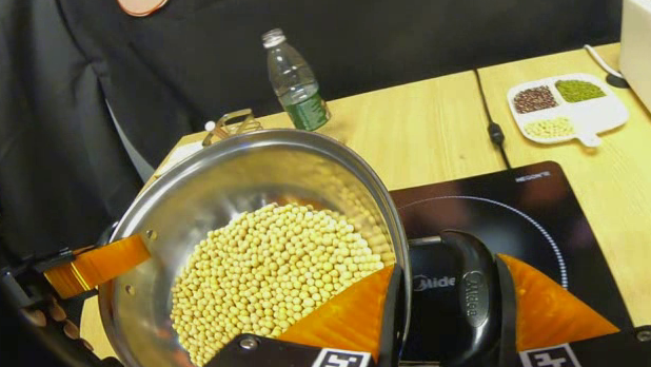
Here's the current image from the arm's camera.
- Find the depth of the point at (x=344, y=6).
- roughly 63.7 centimetres
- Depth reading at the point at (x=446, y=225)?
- roughly 30.0 centimetres
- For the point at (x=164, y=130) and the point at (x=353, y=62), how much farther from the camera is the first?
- roughly 33.6 centimetres
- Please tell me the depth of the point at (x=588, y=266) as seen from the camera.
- roughly 19.9 centimetres
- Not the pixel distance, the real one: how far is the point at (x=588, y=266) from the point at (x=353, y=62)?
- roughly 69.5 centimetres
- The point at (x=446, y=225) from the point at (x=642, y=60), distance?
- roughly 37.4 centimetres
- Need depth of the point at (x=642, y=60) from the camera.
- roughly 27.3 centimetres
